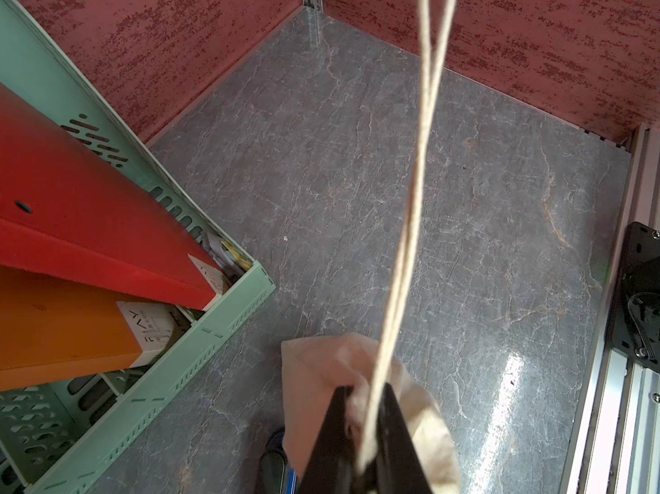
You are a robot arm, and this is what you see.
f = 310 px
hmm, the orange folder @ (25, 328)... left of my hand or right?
The orange folder @ (25, 328)? left.
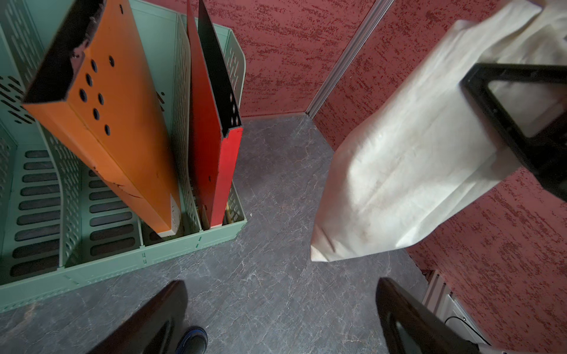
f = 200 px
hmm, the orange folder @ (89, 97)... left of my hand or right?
The orange folder @ (89, 97)? left.
